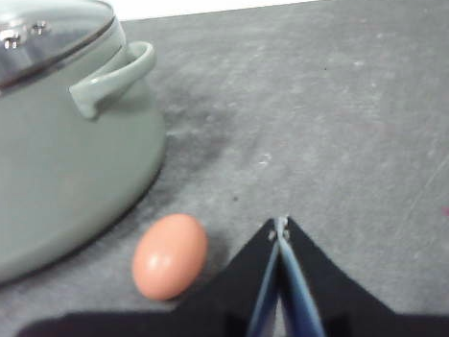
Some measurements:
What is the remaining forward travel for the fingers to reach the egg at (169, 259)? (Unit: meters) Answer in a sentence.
Along the gripper's pointing direction, the egg at (169, 259) lies ahead of the fingertips by 0.106 m.

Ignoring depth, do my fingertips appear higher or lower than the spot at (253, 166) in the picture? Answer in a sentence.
The fingertips are lower in the picture.

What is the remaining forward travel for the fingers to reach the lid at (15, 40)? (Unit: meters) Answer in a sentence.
Along the gripper's pointing direction, the lid at (15, 40) lies ahead of the fingertips by 0.291 m.

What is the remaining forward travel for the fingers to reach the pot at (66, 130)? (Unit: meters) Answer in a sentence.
Along the gripper's pointing direction, the pot at (66, 130) lies ahead of the fingertips by 0.153 m.

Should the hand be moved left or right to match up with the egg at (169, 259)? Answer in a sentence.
The lateral correction needed for the egg at (169, 259) is to the left.

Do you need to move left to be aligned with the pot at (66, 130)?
yes

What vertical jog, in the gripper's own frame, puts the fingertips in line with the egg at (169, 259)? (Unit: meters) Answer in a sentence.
The TCP, moving up or down in the end effector's frame to center on the egg at (169, 259), needs to go 0.088 m down.

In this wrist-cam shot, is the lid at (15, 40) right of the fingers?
no

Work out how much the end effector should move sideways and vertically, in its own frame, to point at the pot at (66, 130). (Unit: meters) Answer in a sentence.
Aligning the claw with the pot at (66, 130) in the end effector's frame takes 0.139 m left and 0.021 m down.

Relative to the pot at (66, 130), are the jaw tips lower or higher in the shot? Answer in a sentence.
The jaw tips are lower in the shot.

